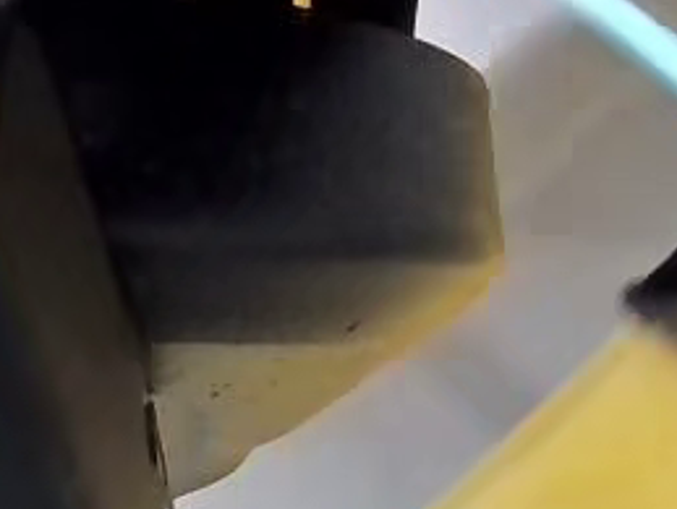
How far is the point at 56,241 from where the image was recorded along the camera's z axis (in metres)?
0.069

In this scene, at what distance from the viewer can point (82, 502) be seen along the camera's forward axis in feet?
0.258

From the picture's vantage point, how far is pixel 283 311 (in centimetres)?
9.1

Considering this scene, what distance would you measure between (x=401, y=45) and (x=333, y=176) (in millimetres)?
19

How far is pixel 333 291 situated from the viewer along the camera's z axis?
92 millimetres

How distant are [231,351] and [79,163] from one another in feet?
0.105

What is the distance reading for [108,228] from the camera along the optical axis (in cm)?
7.7

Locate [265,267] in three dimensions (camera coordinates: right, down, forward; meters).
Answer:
(-0.008, 0.001, 0.087)

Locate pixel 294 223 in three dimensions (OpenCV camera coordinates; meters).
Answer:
(-0.005, -0.003, 0.086)

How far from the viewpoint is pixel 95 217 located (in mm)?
73

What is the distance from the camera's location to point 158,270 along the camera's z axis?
0.083m

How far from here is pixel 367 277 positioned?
3.62 inches

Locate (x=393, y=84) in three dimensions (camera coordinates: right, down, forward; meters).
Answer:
(0.006, -0.020, 0.094)

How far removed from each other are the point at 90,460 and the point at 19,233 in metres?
0.026

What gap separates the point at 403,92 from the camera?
0.096m
